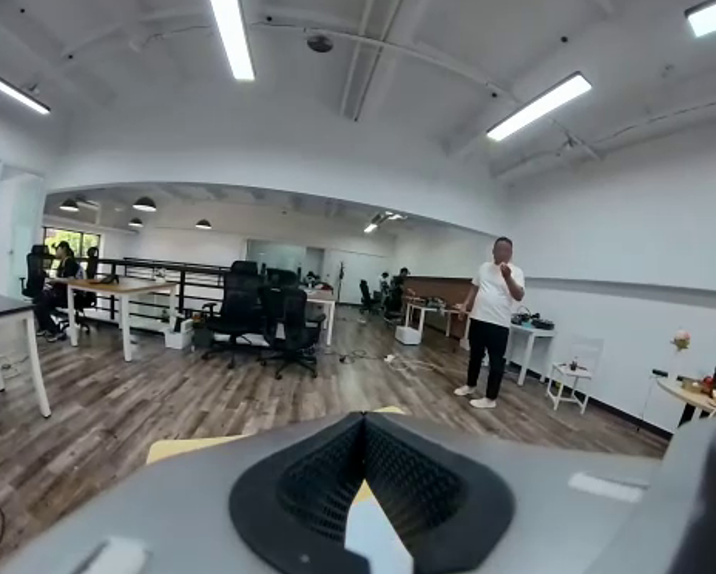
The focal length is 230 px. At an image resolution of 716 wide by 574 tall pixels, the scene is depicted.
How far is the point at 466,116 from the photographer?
266.2 centimetres

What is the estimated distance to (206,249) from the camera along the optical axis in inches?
190.11

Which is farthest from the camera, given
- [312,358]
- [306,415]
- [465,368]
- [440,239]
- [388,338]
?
[440,239]

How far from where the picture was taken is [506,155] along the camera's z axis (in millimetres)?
3107

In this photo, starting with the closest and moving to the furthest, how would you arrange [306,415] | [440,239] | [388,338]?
[306,415], [388,338], [440,239]

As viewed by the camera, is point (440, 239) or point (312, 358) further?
point (440, 239)

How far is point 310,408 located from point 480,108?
3935 millimetres

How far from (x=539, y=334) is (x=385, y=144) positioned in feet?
11.218

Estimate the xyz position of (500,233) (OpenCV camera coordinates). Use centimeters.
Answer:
(245.0, -94.3, 360.9)

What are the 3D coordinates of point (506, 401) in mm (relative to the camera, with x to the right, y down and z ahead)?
(1619, 1238, 2099)

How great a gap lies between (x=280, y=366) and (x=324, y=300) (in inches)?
51.46

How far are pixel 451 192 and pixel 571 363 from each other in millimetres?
2915

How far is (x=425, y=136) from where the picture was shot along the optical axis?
128.95 inches

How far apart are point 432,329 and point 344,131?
4835 millimetres

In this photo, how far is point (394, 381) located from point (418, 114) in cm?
358.5

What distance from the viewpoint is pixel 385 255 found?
550.4 cm

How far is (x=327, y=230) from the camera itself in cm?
521.9

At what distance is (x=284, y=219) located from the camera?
501.9 cm

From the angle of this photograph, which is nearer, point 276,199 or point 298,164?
point 298,164

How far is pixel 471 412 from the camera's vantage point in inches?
74.20

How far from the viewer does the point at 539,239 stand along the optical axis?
9.916 feet

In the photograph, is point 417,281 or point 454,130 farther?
point 417,281

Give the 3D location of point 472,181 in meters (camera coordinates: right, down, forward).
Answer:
(1.897, -1.780, 3.482)
